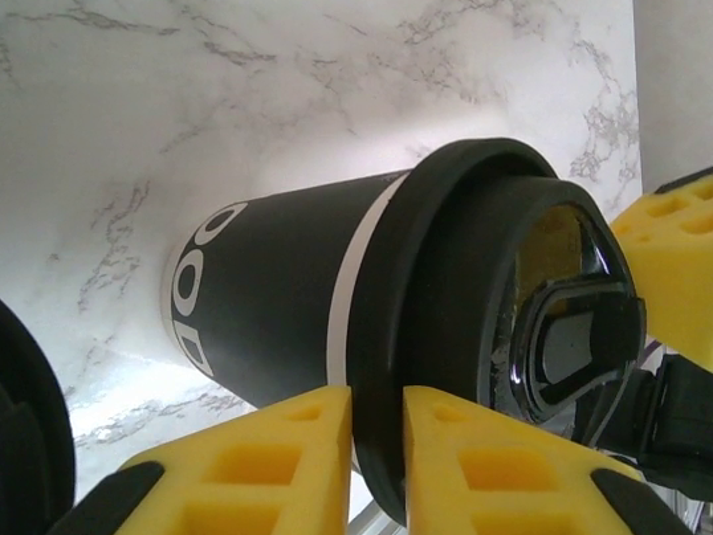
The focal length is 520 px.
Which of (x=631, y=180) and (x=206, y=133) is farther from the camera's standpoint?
(x=631, y=180)

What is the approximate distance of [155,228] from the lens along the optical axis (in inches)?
6.69

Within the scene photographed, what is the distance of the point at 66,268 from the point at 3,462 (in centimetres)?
9.7

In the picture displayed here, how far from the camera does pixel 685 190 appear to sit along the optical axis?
0.472ft

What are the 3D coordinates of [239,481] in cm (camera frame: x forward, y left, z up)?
(7.3, 1.6, -2.9)

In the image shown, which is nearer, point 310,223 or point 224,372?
point 310,223

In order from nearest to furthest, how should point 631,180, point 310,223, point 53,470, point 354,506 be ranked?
1. point 53,470
2. point 310,223
3. point 354,506
4. point 631,180

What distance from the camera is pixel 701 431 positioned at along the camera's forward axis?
298mm

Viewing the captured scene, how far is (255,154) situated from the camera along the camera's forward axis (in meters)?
0.19

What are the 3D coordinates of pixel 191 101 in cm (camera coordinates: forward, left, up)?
(17.5, 5.6, 5.6)

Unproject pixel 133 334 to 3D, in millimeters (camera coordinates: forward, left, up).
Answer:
(168, 71, -21)

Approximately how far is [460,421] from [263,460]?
2.9 cm

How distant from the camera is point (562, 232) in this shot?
0.362 ft

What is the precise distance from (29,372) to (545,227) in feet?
0.32

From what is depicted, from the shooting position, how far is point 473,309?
8.7 centimetres

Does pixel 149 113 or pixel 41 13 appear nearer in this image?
pixel 41 13

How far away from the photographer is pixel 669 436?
12.15 inches

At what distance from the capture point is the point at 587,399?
121 millimetres

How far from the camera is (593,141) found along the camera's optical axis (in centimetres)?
42.9

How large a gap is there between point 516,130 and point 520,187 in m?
0.26

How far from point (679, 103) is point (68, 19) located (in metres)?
0.60

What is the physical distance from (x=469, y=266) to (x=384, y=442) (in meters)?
0.03

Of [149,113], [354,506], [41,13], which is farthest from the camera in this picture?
[354,506]
